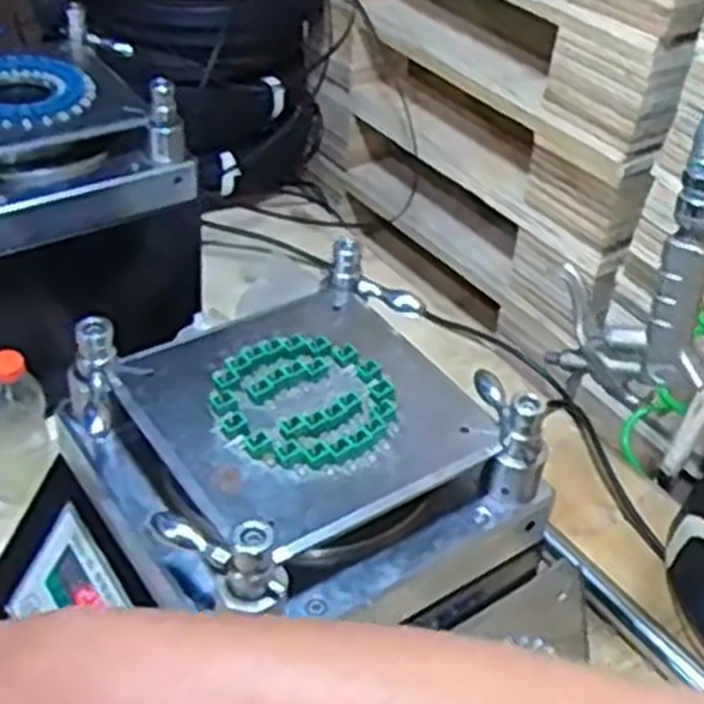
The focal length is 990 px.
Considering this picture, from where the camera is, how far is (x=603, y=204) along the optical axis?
1029 millimetres

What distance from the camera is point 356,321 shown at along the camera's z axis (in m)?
0.655

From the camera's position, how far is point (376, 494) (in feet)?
1.701

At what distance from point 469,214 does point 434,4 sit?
0.937 feet

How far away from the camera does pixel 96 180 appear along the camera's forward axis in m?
0.815

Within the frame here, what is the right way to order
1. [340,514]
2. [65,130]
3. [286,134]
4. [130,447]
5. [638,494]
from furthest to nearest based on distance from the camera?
[286,134]
[638,494]
[65,130]
[130,447]
[340,514]

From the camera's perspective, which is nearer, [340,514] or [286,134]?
[340,514]

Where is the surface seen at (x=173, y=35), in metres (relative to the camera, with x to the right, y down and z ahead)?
(-0.192, -0.343, 1.066)

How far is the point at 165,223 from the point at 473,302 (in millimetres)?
623

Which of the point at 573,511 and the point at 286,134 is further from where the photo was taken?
the point at 286,134

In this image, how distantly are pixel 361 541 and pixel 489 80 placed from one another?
70.8 centimetres

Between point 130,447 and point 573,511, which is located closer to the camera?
point 130,447

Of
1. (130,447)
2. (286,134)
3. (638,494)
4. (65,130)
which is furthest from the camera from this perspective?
(286,134)

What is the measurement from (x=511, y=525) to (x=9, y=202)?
1.536 ft

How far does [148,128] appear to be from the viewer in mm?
825

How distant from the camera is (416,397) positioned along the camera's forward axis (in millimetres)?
576

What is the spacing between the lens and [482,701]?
0.797 ft

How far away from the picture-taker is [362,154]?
1.397m

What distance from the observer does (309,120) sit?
1275 millimetres

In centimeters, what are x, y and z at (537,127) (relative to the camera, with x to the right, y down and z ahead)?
(20.1, -24.4, 105.3)

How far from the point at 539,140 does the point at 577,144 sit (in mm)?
54

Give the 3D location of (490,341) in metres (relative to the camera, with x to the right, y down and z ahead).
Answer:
(0.164, -0.013, 1.159)

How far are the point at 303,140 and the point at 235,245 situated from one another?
21.7 cm
